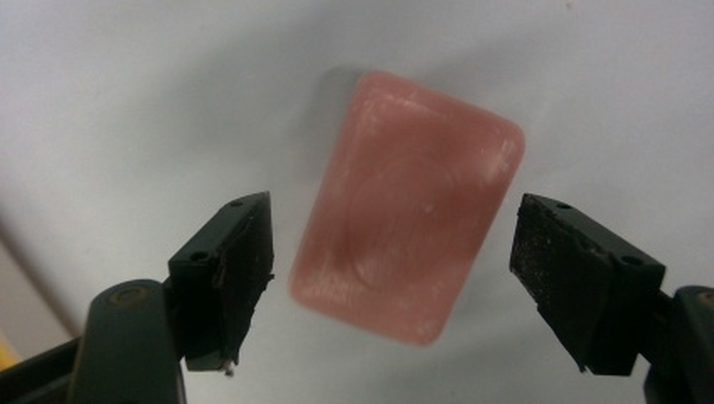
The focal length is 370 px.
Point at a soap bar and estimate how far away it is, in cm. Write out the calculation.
Position in the image: (426, 154)
Endpoints: (360, 325), (448, 97)
Apparent size = sqrt((448 - 360)^2 + (325 - 97)^2) = 244 px
Real size ≈ 7.5 cm
Distance from the camera = focal length * real size / apparent size = 370 * 7.5 / 244 = 11.4 cm
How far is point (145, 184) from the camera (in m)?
0.138
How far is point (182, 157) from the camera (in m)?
0.135
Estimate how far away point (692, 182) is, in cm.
13.1
